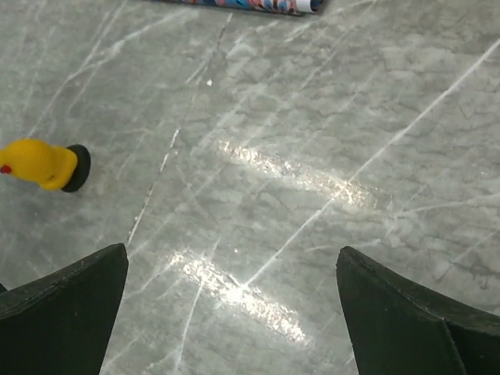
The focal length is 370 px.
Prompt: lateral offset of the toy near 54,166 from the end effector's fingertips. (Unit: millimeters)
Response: Left by 158 millimeters

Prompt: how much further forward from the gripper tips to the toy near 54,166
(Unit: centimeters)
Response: 14.9 centimeters

